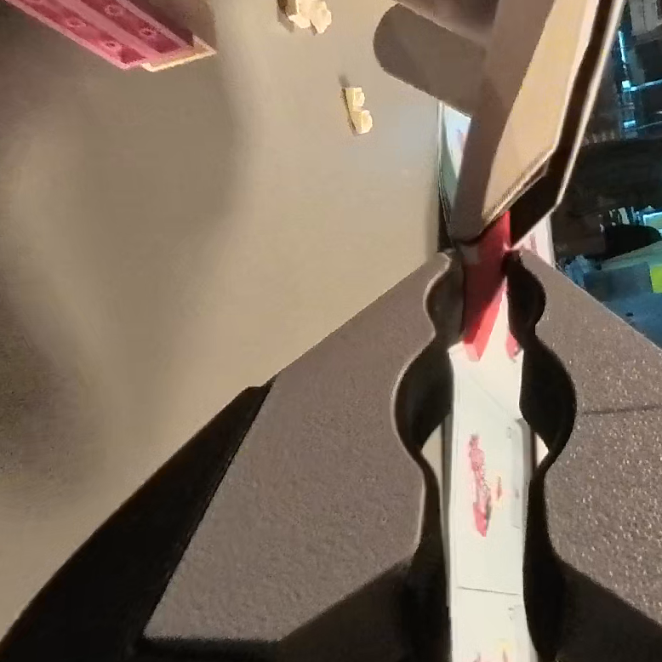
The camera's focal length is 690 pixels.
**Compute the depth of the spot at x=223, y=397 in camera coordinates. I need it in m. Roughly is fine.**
about 0.17 m

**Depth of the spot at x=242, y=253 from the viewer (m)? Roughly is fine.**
about 0.18 m

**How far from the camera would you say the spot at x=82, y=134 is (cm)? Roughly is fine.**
about 14 cm

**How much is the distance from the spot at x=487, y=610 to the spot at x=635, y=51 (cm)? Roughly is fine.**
about 454 cm

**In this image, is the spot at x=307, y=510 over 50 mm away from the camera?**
yes

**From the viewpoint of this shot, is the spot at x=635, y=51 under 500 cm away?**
yes

